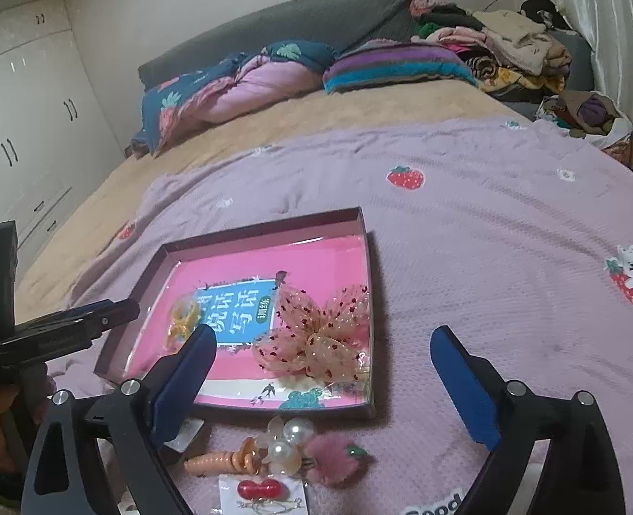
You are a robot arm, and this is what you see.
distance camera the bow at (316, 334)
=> 21.7 centimetres
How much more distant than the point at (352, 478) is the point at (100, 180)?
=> 185.5 centimetres
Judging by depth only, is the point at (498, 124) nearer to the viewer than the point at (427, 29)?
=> Yes
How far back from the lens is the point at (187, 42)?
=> 153.8 centimetres
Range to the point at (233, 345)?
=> 26.9 centimetres
